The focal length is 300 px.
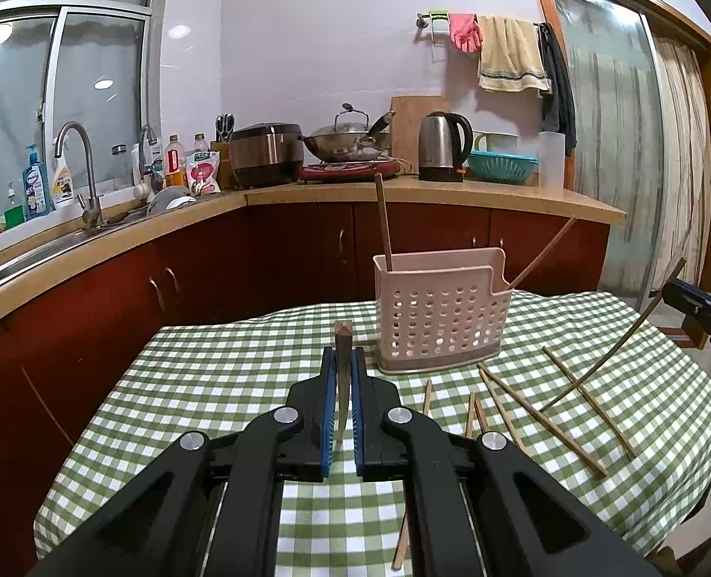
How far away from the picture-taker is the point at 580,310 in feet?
1.59

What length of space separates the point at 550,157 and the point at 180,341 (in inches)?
47.43

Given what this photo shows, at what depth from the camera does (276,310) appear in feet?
3.36

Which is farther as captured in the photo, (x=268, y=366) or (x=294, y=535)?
(x=268, y=366)

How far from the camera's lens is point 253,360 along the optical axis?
41.8 cm

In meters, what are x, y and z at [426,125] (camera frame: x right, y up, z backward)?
(0.231, 0.516, -0.838)

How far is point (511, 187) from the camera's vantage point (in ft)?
2.63

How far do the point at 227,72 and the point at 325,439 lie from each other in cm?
184.2

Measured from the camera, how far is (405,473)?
0.198 ft

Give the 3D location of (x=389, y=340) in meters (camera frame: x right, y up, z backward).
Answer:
(0.042, -0.064, -0.365)

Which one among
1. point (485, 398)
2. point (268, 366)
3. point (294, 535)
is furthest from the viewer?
point (268, 366)

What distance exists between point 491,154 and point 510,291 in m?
0.70

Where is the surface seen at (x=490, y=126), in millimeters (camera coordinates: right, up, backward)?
(572, 672, -1032)

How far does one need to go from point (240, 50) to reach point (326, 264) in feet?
4.47

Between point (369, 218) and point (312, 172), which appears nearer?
point (369, 218)

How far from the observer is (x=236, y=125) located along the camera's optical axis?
4.462 feet

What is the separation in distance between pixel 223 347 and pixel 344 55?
1325 mm

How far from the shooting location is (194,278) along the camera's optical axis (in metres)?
0.71

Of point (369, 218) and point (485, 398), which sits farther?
point (369, 218)

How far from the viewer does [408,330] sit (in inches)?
14.05

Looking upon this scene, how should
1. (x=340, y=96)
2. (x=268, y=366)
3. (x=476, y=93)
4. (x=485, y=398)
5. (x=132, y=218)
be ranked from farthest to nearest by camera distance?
(x=340, y=96), (x=476, y=93), (x=132, y=218), (x=268, y=366), (x=485, y=398)

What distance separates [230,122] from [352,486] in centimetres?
128.8

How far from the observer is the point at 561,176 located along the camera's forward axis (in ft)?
2.74
